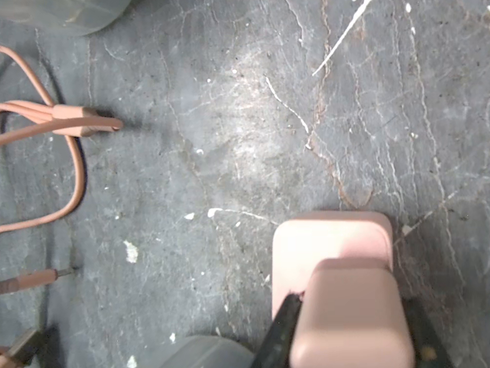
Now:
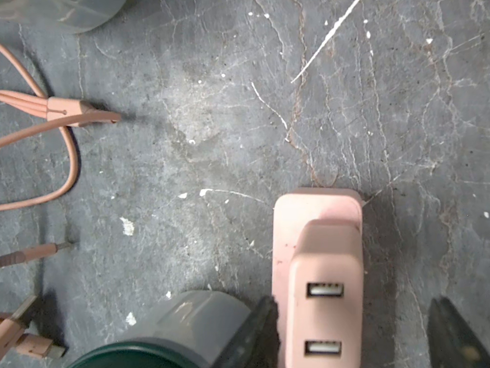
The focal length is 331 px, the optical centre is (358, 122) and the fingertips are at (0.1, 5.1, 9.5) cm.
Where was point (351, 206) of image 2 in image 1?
[379, 238]
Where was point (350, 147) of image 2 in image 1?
[388, 154]
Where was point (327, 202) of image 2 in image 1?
[346, 231]
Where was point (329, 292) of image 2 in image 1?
out of view
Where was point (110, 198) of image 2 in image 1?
[115, 218]
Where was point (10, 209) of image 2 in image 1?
[19, 229]
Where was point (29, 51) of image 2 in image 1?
[44, 59]
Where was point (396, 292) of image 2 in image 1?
[457, 357]
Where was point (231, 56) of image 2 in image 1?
[243, 48]
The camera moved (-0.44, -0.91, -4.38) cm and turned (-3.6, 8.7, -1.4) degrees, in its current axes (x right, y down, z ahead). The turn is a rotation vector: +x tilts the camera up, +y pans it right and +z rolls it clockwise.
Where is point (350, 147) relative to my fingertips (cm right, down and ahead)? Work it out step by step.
Same point in image 1: (388, 154)
Lens distortion: small
With the camera's turn undone = (388, 154) rotated by (3.6, -8.7, 1.4) degrees = (337, 133)
Shift in y = 133 − 147 = -14 px
Pixels from centre = 133 − 122 = 11 px
Depth = (focal length × move down − pixels from centre × move ahead) ÷ shift = (331 × (-0.91) − 11 × (-4.38)) ÷ (-14) = (-301.21 − (-48.18)) ÷ (-14) = -253.03 ÷ (-14) = 18.1 cm
Right of the camera = (x − centre x) × depth ÷ focal length = (350 − 358) × 18.1 ÷ 331 = -0.4 cm
Down from the camera = (y − centre y) × depth ÷ focal length = (147 − 122) × 18.1 ÷ 331 = 1.4 cm
Offset = (right, down, depth) − fingertips = (-0.4, 1.4, 18.1) − (0.1, 5.1, 9.5) = (-0.5, -3.7, 8.6) cm
Between the fingers? no
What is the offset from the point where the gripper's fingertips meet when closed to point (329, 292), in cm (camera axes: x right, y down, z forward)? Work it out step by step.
Same point in image 1: out of view, so can't triangulate
Estimated depth ≈ 11.8 cm
Right of the camera ≈ -1.0 cm
Down from the camera ≈ 5.7 cm
Offset = (right, down, depth) − fingertips = (-1.0, 5.7, 11.8) − (0.1, 5.1, 9.5) = (-1.1, 0.6, 2.3) cm
Between the fingers? no
